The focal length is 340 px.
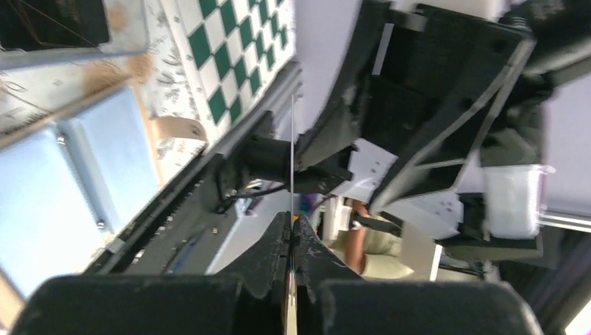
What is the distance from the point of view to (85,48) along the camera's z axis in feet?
0.743

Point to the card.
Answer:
[292, 158]

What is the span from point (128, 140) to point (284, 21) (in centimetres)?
42.9

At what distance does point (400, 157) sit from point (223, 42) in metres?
0.295

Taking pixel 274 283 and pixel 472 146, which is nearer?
pixel 274 283

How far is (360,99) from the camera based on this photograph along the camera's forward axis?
23.9cm

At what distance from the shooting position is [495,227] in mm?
441

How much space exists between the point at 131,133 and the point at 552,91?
0.335m

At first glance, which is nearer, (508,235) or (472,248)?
(508,235)

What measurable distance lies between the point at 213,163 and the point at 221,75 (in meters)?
0.107

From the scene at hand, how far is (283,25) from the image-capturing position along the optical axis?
60.3 centimetres

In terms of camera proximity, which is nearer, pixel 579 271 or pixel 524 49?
pixel 524 49

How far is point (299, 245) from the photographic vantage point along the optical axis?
0.102m

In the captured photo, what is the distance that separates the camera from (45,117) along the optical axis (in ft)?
0.672

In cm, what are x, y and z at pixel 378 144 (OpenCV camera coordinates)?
(6.4, -1.7, 26.1)

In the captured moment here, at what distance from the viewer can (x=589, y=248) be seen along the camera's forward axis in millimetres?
3208

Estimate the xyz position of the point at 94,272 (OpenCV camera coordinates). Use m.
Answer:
(-0.155, 0.081, 0.256)

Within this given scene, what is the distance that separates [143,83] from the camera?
28.4 cm
